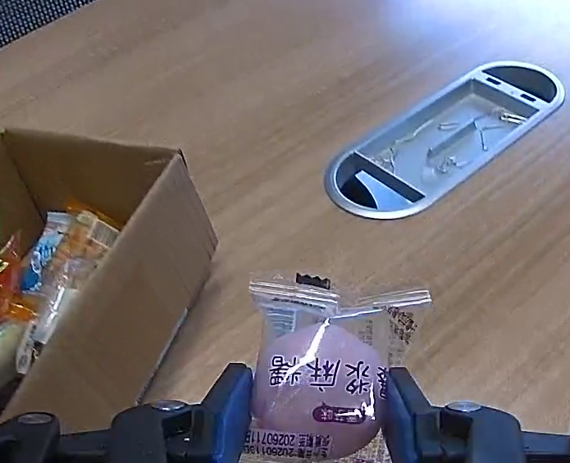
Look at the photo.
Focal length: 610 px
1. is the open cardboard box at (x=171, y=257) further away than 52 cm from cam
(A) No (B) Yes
A
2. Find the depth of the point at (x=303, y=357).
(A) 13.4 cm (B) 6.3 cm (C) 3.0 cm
A
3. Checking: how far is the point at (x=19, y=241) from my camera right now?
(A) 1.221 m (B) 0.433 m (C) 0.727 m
B
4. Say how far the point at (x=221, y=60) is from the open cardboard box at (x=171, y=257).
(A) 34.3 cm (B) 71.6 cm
A
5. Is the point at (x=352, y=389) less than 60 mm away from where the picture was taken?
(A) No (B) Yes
A
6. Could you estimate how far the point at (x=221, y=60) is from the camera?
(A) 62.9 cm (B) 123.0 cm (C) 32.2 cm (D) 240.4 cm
A
